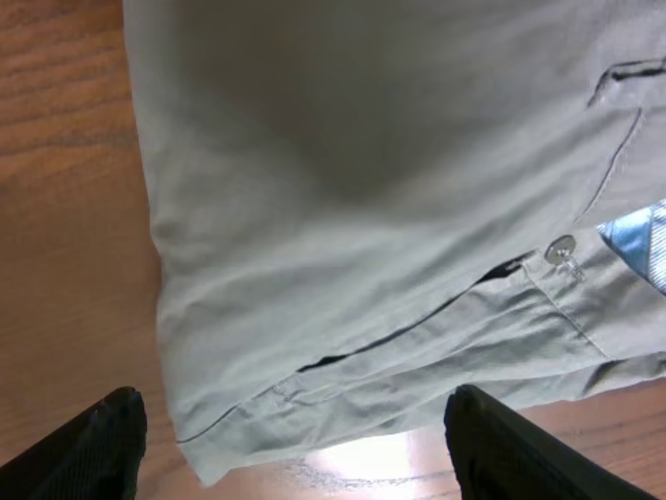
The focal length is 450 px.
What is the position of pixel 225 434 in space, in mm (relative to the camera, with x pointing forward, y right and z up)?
(243, -60, -101)

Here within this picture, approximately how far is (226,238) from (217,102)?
0.219 ft

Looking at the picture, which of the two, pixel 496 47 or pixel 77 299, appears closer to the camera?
pixel 496 47

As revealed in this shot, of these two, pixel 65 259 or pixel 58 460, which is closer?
pixel 58 460

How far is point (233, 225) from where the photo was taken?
0.209 metres

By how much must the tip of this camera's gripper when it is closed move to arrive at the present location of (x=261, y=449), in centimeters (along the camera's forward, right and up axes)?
(15.7, -3.2, -7.9)

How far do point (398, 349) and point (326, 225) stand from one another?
0.083m

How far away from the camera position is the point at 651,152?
0.246m

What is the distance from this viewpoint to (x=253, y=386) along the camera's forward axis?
233 millimetres

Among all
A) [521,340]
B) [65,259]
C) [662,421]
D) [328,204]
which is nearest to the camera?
[328,204]

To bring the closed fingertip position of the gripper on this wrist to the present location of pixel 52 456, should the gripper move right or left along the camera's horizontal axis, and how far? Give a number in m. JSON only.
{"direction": "left", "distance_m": 0.032}

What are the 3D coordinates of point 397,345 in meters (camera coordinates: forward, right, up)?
(0.242, 0.033, -0.050)

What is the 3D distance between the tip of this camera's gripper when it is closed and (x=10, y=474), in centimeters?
5.2

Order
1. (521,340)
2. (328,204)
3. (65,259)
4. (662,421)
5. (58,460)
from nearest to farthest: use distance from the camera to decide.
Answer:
(58,460) → (328,204) → (65,259) → (521,340) → (662,421)

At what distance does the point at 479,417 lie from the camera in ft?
0.271

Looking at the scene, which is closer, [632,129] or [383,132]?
[383,132]

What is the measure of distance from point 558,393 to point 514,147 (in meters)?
0.157

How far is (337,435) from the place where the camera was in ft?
0.850

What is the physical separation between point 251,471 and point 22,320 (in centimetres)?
16.6

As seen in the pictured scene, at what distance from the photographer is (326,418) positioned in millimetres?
253

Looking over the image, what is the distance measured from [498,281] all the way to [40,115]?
26.1 centimetres

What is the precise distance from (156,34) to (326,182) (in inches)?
4.44

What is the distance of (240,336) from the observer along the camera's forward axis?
0.716 ft

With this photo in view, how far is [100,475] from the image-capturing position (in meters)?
0.072

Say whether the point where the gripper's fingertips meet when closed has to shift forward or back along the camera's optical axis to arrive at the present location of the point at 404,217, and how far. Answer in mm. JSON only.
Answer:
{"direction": "forward", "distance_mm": 114}

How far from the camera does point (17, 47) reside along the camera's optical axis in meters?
0.217

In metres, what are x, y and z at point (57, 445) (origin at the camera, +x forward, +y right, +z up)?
(0.064, -0.041, -0.029)
